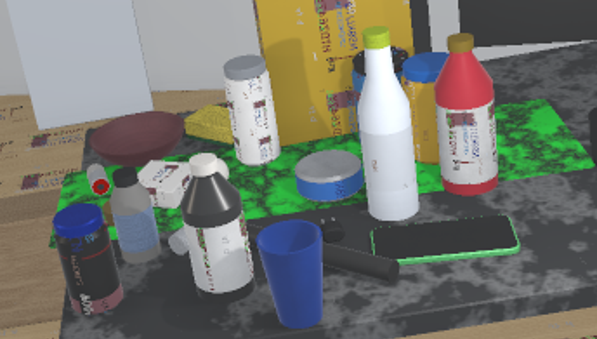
Input: Give me the depth of the cup at column 294, row 270.
a. 1.76 m
b. 1.09 m
Output: b
Input: What's the camera's distance to the spot at pixel column 497, row 75?
a. 0.84 m
b. 1.64 m
Output: b
Input: depth of the bowl at column 137, row 138
a. 1.59 m
b. 0.35 m
c. 0.75 m
Output: a
Input: Estimate the camera's range to the bottle at column 465, row 120.
a. 1.29 m
b. 0.80 m
Output: a
Input: Could you tell me how far apart the bowl at column 137, row 138 and the spot at pixel column 500, row 84 really are?
a. 0.79 m
b. 0.54 m
Output: b
